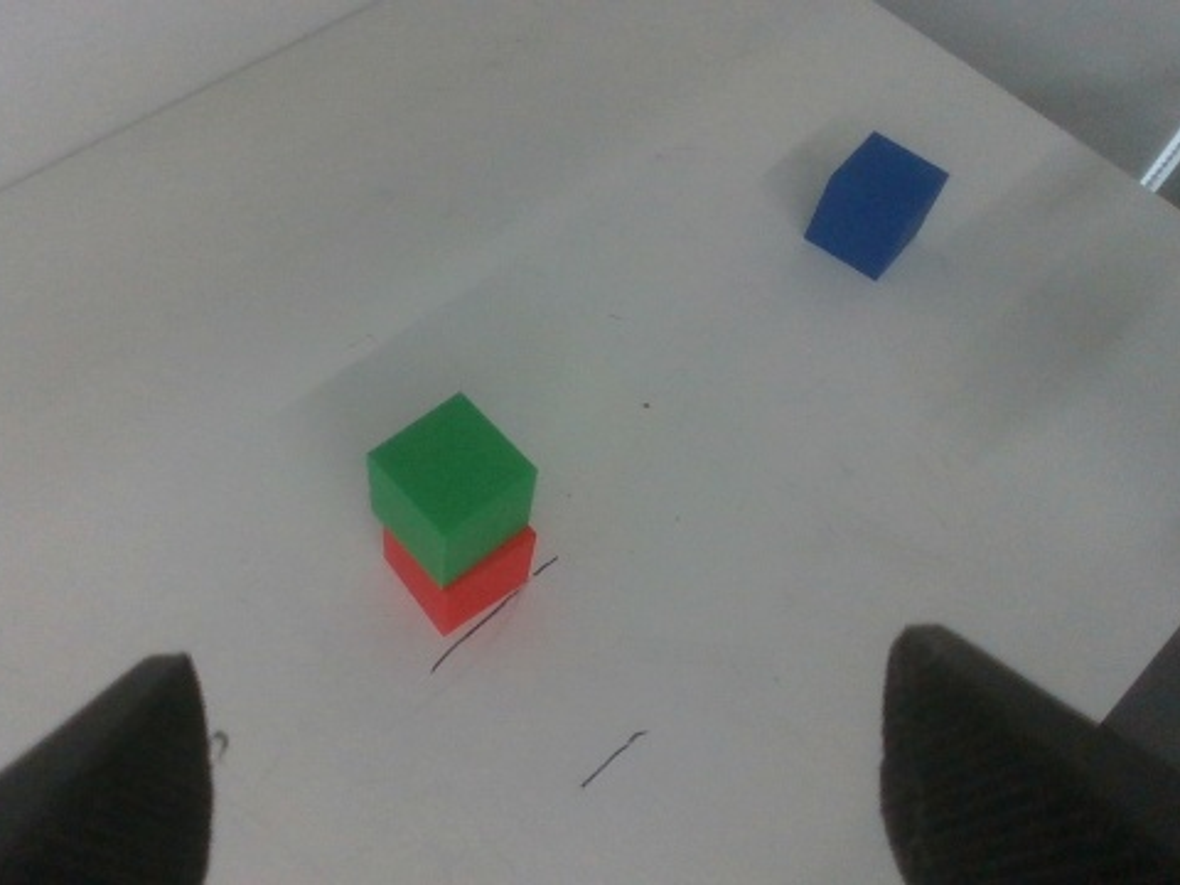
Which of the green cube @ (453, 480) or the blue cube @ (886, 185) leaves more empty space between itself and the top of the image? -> the green cube
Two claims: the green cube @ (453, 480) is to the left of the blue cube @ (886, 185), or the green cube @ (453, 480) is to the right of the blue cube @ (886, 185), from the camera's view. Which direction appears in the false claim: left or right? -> right
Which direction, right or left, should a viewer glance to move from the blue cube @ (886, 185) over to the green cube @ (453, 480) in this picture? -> left
